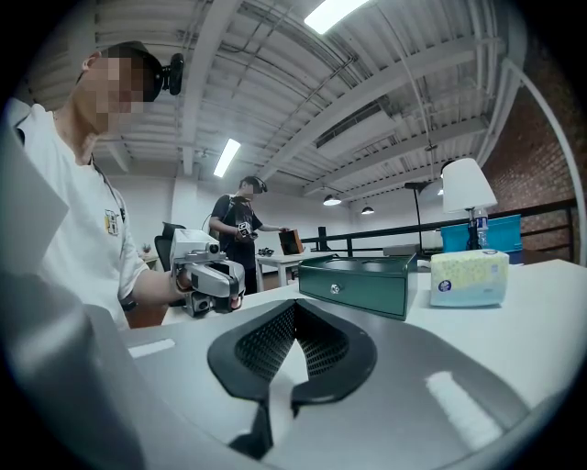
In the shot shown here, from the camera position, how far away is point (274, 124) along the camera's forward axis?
6.853 feet

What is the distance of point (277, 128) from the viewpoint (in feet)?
7.228

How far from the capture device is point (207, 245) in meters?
0.242

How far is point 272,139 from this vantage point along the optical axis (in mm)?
2467

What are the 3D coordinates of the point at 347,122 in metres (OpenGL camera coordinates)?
(0.894, 1.885, -1.914)

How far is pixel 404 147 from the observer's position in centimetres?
229.8

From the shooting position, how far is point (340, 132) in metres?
2.045

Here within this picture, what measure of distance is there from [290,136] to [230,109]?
1223 millimetres

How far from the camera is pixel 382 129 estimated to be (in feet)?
5.913

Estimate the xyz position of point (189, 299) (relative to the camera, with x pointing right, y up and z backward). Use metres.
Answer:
(-0.181, -0.115, -0.191)

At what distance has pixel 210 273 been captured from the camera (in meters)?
0.173

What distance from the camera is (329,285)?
27.2 centimetres

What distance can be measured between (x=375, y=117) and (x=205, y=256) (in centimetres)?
264.7

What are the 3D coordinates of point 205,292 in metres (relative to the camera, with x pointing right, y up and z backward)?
(-0.126, -0.084, -0.168)
